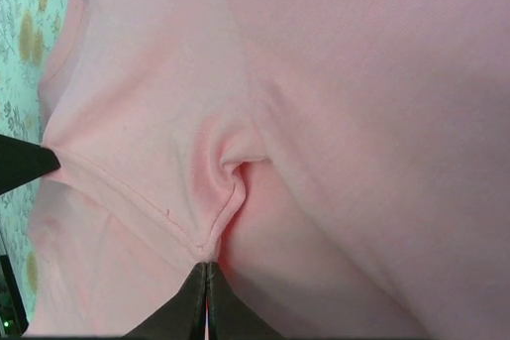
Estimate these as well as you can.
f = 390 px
### Could you estimate how far the pink cloth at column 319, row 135 is from the camera? No need to be exact. Use a full sentence.
From the viewpoint of this photo, the pink cloth is 12 centimetres away.

### Where does the pink cloth sit, left or right, with respect to the gripper? Use a full sentence.
With the gripper as reference, the pink cloth sits to the right.

